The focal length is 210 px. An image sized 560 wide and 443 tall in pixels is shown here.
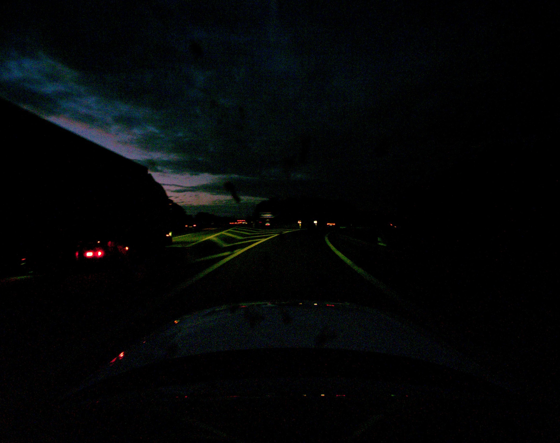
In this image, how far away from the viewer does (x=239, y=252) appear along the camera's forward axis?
969 cm

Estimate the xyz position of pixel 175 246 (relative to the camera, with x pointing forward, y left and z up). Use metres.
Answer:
(13.15, 6.79, -1.60)

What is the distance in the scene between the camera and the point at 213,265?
6997 millimetres

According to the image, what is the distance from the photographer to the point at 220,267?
671cm

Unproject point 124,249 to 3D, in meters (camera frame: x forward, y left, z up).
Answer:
(8.06, 6.13, -1.10)

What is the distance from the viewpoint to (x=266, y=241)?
14651mm

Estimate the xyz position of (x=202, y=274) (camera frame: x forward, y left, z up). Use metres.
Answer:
(5.81, 2.24, -1.48)

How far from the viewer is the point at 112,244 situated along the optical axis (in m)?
7.51

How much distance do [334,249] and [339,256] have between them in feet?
7.87

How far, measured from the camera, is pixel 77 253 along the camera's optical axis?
580 centimetres

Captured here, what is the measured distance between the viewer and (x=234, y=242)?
13.8 metres

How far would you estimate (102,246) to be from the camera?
704cm

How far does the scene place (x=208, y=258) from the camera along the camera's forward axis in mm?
8340

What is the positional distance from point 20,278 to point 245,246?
25.9ft
